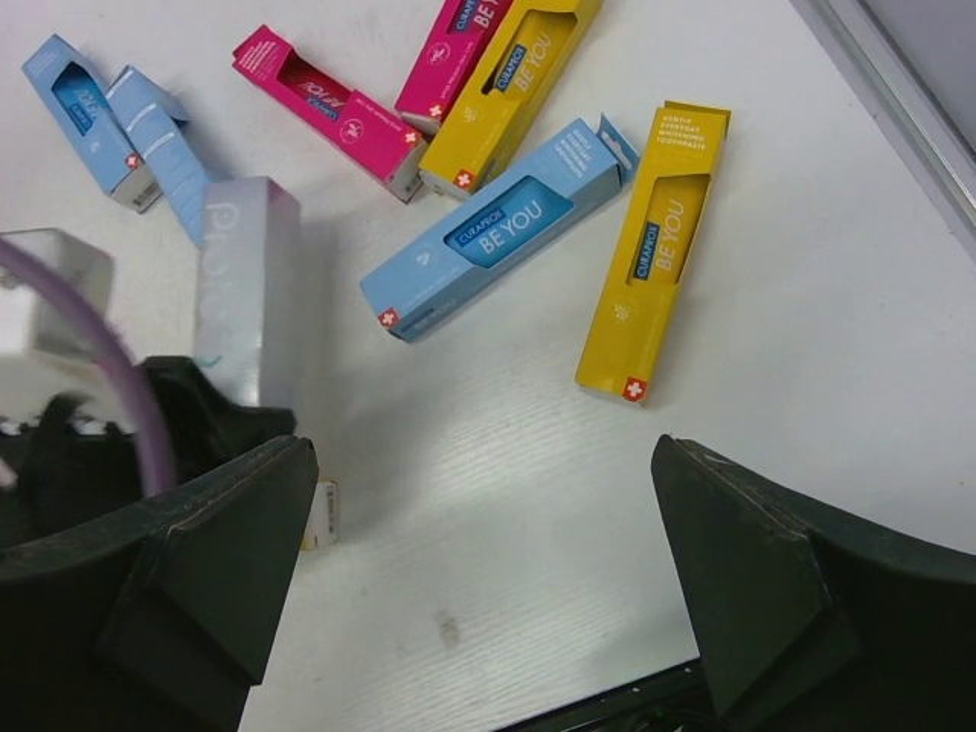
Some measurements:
the yellow carton at <682, 153> sideways distance from gripper: 0.105 m to the right
gripper approach offset of the yellow carton at <682, 153>: 0.199 m
left/right shift for the light blue carton at <581, 168>: 0.055 m to the right
depth to the light blue carton at <581, 168>: 0.323 m
